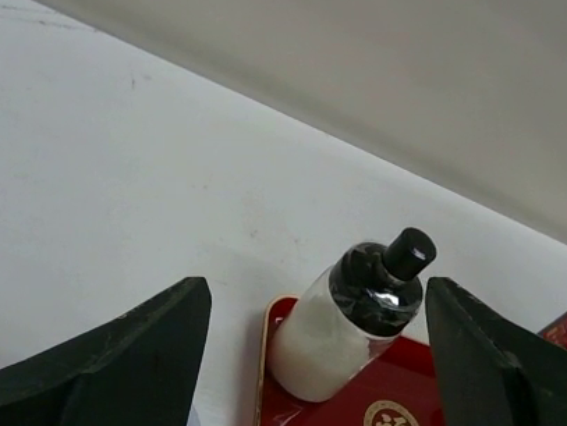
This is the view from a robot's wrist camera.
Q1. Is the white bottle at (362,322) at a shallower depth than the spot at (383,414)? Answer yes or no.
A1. Yes

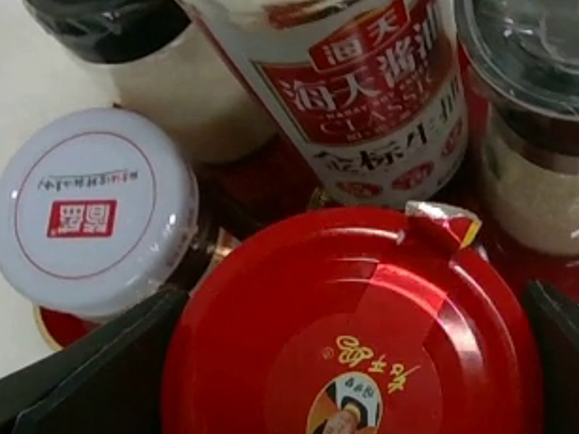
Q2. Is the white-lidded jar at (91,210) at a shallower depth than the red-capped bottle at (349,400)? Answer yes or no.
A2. No

